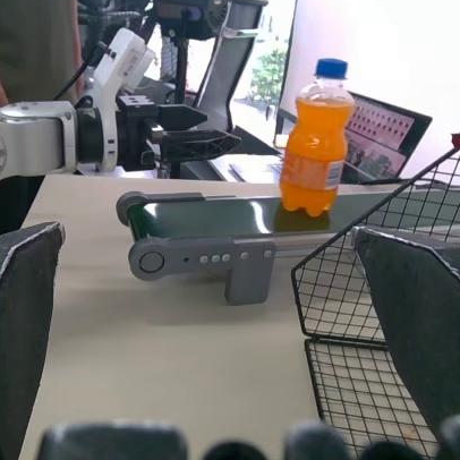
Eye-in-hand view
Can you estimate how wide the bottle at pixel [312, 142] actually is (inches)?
It measures about 2.2 inches.
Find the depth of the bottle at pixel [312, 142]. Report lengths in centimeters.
It's 44.3 centimeters away.
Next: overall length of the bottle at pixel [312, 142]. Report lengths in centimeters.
It measures roughly 15.6 centimeters.
